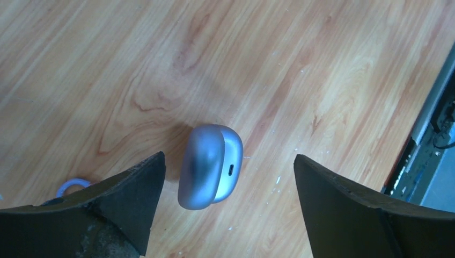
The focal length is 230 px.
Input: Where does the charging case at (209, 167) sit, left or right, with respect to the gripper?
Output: left
